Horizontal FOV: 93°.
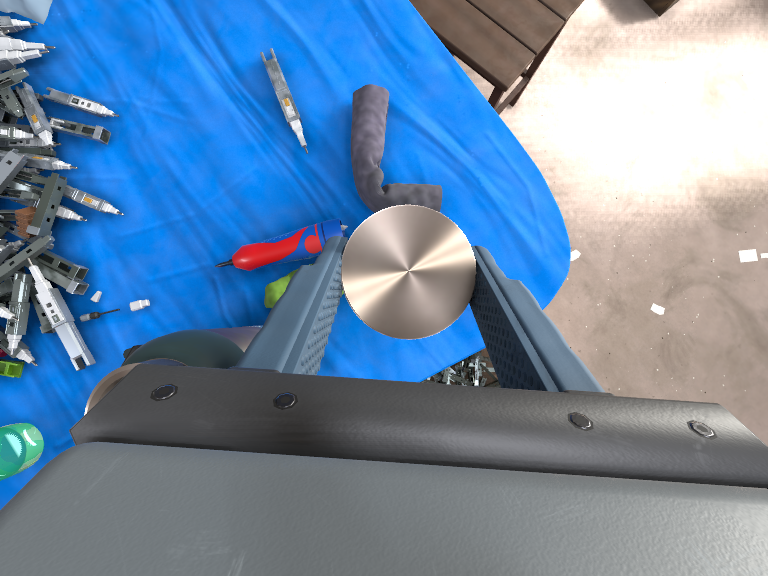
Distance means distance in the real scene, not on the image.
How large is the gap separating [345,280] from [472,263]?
0.063 m

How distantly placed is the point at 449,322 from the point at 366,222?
6.4cm

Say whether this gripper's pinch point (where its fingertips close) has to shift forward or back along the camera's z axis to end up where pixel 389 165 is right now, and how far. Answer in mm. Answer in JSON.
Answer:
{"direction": "forward", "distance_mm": 267}

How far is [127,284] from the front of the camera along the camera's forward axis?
45.9 centimetres

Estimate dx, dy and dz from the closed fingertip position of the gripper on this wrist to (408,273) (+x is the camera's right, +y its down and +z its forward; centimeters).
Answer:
(-0.1, 0.8, -3.0)

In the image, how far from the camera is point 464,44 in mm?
809

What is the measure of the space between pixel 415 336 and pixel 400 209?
0.063 m

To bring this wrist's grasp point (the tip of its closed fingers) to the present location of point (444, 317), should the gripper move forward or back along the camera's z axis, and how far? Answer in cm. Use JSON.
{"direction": "back", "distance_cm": 3.1}

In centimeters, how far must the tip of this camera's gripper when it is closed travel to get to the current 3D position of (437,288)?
3.7

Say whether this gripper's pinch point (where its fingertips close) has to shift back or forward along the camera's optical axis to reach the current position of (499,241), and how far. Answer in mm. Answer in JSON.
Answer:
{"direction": "forward", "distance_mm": 260}

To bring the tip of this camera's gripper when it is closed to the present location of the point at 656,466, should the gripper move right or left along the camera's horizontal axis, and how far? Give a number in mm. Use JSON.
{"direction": "right", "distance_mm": 35}

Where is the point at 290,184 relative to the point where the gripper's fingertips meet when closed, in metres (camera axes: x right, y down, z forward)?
(-0.134, -0.119, 0.264)

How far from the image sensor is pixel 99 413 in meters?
0.066

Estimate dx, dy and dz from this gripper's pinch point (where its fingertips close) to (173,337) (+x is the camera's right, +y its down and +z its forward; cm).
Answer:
(-13.8, 4.5, 0.9)

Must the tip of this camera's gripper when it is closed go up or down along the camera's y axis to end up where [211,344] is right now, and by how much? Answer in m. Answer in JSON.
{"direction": "down", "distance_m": 0.050}

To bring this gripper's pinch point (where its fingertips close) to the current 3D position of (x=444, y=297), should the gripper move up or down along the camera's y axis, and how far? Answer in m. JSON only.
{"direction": "down", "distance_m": 0.020}

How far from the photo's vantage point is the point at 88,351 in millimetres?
446

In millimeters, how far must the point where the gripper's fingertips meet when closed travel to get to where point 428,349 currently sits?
268

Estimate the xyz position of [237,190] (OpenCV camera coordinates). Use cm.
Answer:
(-19.0, -12.7, 47.1)

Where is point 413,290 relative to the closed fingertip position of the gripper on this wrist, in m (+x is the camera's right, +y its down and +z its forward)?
(0.002, 0.017, -0.030)
